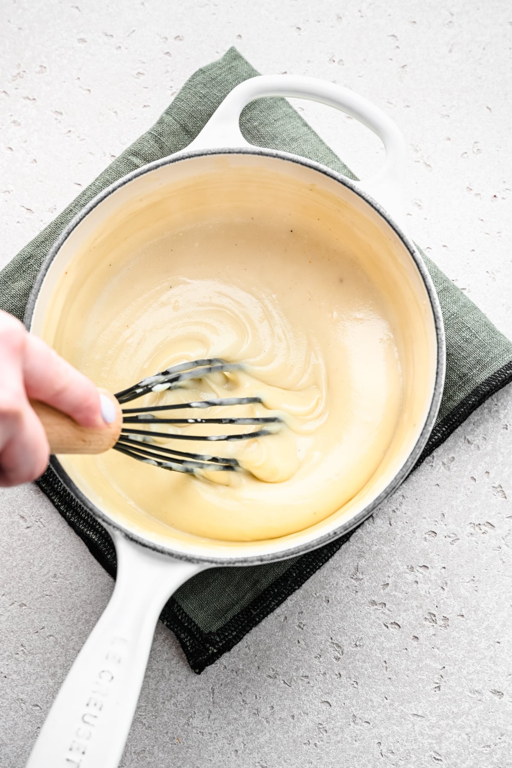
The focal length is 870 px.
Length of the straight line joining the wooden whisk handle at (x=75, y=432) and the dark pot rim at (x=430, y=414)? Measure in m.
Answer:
Approx. 0.167 m
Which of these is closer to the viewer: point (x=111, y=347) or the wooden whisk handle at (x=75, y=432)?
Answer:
The wooden whisk handle at (x=75, y=432)
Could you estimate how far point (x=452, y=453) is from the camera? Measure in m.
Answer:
Approx. 0.522 m
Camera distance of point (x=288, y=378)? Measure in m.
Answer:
Approx. 0.496 m
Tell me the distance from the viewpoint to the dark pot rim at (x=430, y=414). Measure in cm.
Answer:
Approx. 41.5 cm
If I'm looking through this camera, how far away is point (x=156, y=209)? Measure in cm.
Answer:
Approx. 48.1 cm
